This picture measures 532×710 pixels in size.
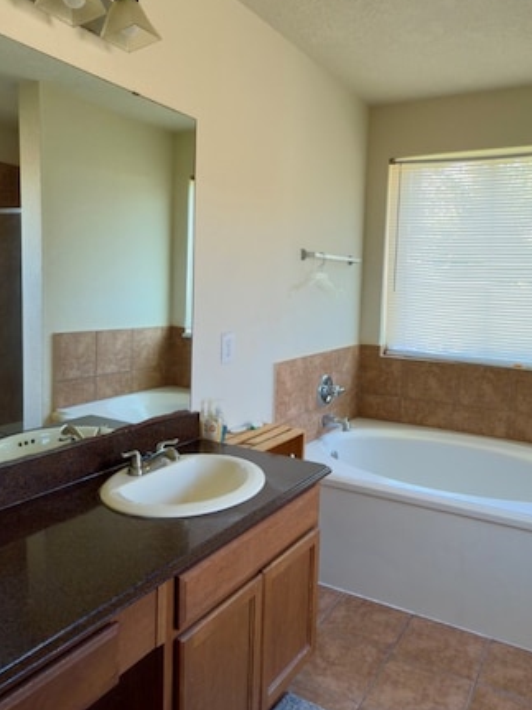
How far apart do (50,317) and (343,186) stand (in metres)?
2.06

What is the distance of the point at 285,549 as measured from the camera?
171 centimetres

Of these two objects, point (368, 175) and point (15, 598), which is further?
point (368, 175)

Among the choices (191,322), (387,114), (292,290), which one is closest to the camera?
(191,322)

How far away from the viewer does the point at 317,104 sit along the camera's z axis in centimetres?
278

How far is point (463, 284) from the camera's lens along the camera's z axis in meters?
3.20

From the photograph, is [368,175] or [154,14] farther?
[368,175]

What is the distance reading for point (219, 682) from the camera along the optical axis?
1.48 metres

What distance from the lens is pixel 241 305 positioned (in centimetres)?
234

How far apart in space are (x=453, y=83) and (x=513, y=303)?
1.27 m

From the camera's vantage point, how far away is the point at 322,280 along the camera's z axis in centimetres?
299

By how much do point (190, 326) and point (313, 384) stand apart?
1.17 meters

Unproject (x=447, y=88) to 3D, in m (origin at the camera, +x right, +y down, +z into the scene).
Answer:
(1.02, -1.51, 2.97)

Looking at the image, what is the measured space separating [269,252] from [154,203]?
28.7 inches

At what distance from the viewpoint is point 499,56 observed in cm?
253

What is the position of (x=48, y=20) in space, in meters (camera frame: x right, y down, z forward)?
(-0.58, -0.91, 1.45)

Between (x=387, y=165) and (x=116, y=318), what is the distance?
2.23 metres

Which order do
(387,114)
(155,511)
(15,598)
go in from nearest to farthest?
1. (15,598)
2. (155,511)
3. (387,114)

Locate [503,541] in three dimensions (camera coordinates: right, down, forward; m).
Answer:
(0.98, 0.76, 2.23)

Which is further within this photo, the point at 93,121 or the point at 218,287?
the point at 218,287

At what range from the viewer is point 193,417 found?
6.80 ft

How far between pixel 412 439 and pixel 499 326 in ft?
2.73

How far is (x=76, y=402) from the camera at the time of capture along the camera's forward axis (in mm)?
1719
